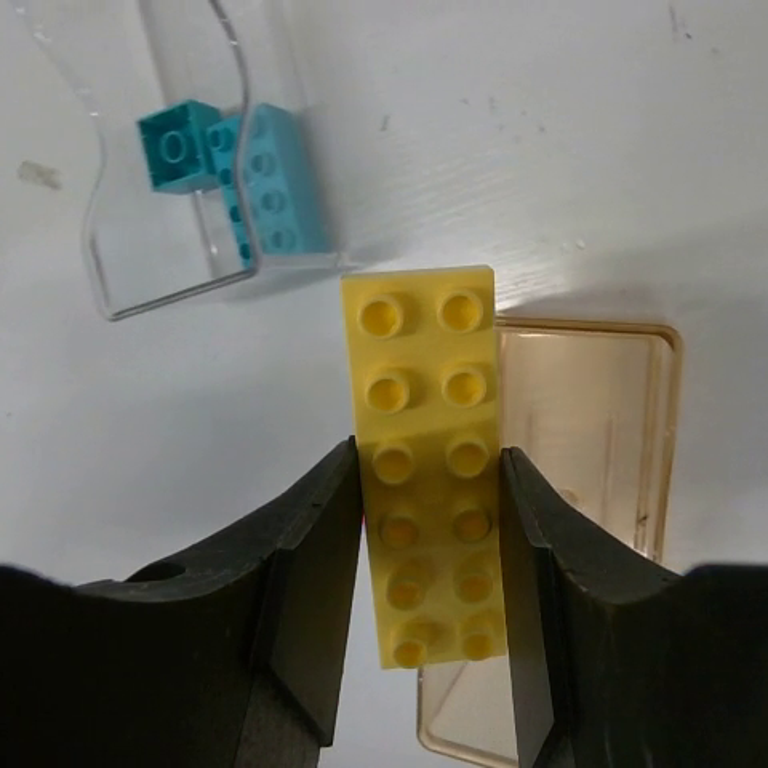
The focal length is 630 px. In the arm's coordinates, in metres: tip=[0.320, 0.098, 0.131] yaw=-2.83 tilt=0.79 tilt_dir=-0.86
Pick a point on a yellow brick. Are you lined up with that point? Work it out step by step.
Yellow brick: at (418, 327)
Where the gripper would land, going straight down: (431, 460)
Gap right in the image ≈ 0.003 m
Gap up in the image ≈ 0.032 m
Image right, in the arm's axes = (cos(yaw), sin(yaw)) = (cos(-2.83), sin(-2.83)) = (-0.952, -0.307)
Image up, in the arm's axes = (-sin(yaw), cos(yaw)) = (0.307, -0.952)
Move = gap right · image right + gap up · image up = 0.003 · (-0.952, -0.307) + 0.032 · (0.307, -0.952) = (0.007, -0.031) m
New position = tip + move = (0.320, 0.098) + (0.007, -0.031) = (0.327, 0.067) m
Distance to move = √(0.007² + (-0.031)²) = 0.032 m
Lined up (within 0.02 m)? 0.032 ≥ 0.02, so no
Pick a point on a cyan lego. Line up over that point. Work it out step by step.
Cyan lego: at (173, 135)
Where the gripper would land, going straight down: (431, 460)
Gap right in the image ≈ -0.161 m
Gap up in the image ≈ 0.103 m
Image right, in the arm's axes = (cos(yaw), sin(yaw)) = (cos(-2.83), sin(-2.83)) = (-0.952, -0.307)
Image up, in the arm's axes = (-sin(yaw), cos(yaw)) = (0.307, -0.952)
Move = gap right · image right + gap up · image up = -0.161 · (-0.952, -0.307) + 0.103 · (0.307, -0.952) = (0.185, -0.049) m
New position = tip + move = (0.320, 0.098) + (0.185, -0.049) = (0.505, 0.049) m
Distance to move = √(0.185² + (-0.049)²) = 0.191 m
Lined up already (within 0.02 m)? 0.191 ≥ 0.02, so no
